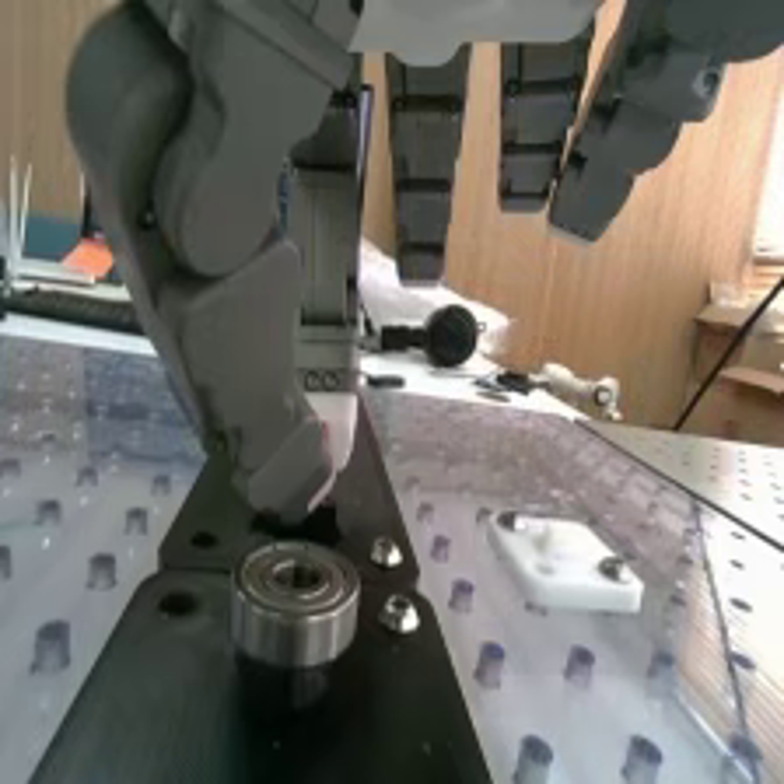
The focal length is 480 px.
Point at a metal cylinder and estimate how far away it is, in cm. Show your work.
Location: (295, 607)
Endpoints: (232, 605), (355, 605)
Apparent size = 355 − 232 = 123 px
Physical size ≈ 2.1 cm
Distance from the camera = focal length × physical size / apparent size = 480 × 2.1 / 123 = 8.2 cm
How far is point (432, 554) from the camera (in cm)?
16.0
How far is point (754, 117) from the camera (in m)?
2.801
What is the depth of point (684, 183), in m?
2.774
